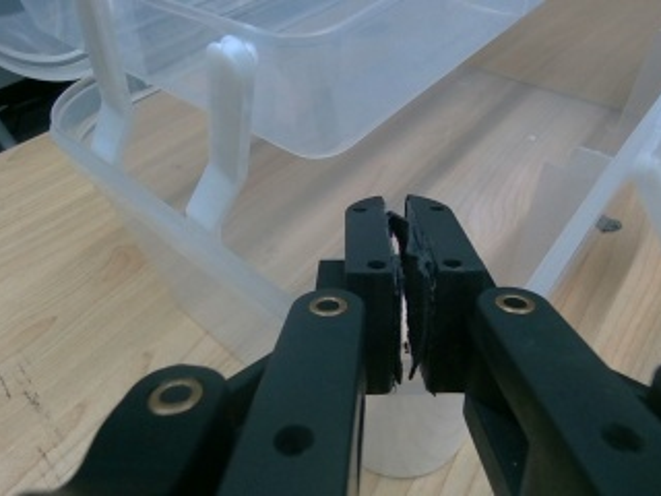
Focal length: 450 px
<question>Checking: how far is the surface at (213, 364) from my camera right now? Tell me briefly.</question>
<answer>Measured from the camera, the surface at (213, 364) is 0.212 m away.</answer>
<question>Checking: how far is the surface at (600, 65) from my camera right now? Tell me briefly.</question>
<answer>Measured from the camera, the surface at (600, 65) is 0.365 m away.</answer>
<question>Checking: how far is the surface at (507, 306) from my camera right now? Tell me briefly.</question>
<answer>Measured from the camera, the surface at (507, 306) is 0.074 m away.</answer>
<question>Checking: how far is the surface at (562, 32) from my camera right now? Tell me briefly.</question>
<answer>Measured from the camera, the surface at (562, 32) is 0.413 m away.</answer>
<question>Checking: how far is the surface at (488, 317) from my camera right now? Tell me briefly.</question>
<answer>Measured from the camera, the surface at (488, 317) is 0.071 m away.</answer>
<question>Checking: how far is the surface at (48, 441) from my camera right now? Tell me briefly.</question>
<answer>Measured from the camera, the surface at (48, 441) is 0.197 m away.</answer>
